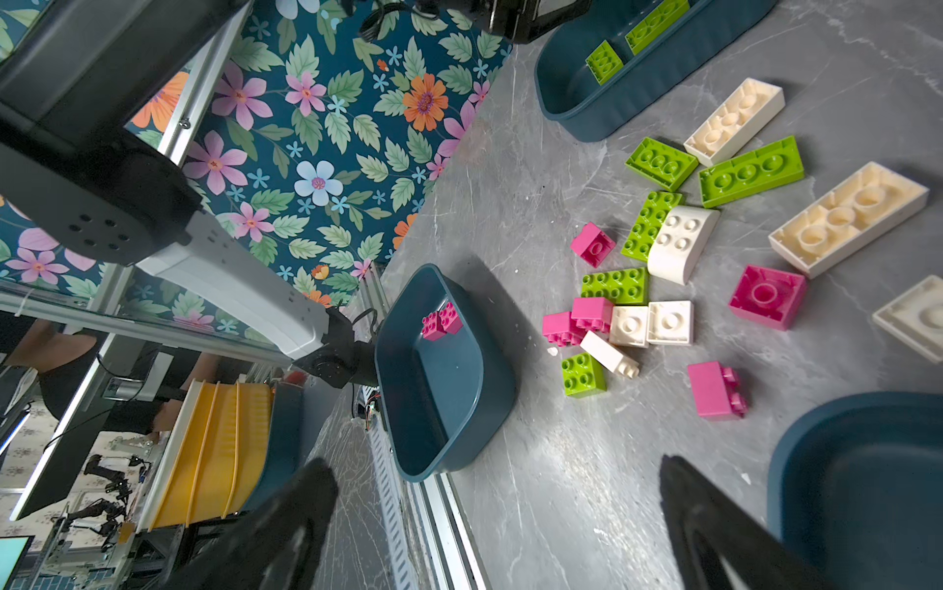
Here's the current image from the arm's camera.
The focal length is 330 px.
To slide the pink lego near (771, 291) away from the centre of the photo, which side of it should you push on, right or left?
left
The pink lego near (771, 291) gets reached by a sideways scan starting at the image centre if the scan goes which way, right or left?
right
